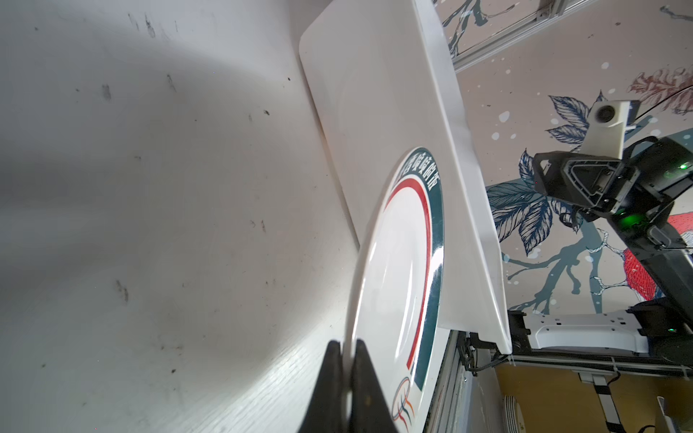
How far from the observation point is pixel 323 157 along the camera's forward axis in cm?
30.8

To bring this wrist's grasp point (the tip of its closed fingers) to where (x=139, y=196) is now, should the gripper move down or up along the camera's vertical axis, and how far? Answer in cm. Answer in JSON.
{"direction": "up", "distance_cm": 5.9}

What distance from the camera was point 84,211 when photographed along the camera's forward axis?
124 millimetres

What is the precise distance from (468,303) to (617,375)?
95.0 cm

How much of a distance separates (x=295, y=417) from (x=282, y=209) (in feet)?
0.540

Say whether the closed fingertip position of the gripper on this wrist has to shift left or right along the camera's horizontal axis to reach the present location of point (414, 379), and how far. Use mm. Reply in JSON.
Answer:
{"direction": "right", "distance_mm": 55}

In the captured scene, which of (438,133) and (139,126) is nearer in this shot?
(139,126)

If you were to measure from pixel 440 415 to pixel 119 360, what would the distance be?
1.671 feet

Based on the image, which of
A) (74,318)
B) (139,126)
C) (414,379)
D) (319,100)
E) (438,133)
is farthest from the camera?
(319,100)

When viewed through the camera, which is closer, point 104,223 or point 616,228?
point 104,223

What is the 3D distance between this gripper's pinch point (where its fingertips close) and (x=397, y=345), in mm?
101

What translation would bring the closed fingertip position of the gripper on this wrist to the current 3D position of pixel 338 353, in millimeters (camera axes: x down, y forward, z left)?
(-5, -10, 2)

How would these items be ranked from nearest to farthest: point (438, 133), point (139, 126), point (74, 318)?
point (74, 318) → point (139, 126) → point (438, 133)

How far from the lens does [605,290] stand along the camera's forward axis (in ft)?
2.455

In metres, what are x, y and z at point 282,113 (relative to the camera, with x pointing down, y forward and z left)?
(-0.098, 0.261, 0.067)

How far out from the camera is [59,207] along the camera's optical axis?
0.117 metres

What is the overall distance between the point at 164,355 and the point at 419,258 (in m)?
0.175

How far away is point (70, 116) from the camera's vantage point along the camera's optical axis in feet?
0.416

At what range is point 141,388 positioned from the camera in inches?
5.04

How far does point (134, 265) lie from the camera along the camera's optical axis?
135mm

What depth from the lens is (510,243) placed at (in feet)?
2.843

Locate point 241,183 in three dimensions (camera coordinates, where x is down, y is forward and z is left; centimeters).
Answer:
(-2.1, 20.2, 8.6)

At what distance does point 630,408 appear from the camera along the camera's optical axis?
0.726 meters

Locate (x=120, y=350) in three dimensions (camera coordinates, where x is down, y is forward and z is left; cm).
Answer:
(6.7, 12.4, 11.5)

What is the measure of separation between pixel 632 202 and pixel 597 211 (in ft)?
0.360

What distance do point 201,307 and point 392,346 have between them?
131mm

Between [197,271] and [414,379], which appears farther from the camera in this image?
[414,379]
